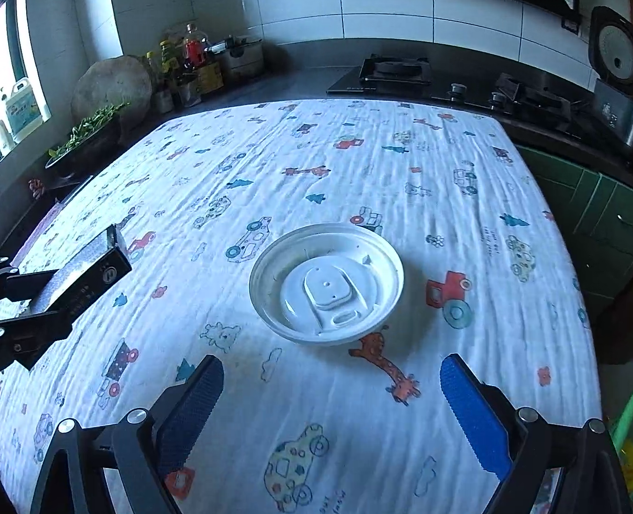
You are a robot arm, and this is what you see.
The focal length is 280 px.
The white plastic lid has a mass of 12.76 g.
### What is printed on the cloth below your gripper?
It has colourful cartoon vehicles, animals and small trees on a white background.

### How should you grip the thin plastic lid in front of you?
Gently, by its rim.

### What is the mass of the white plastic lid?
12.76 g

### Depth comparison between the tablecloth located at <312, 187> and the lid located at <326, 284>: which is farther?
the tablecloth

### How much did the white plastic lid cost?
Can't tell from the photo.

### Camera-to-spot at pixel <521, 307> range?
15.7 centimeters

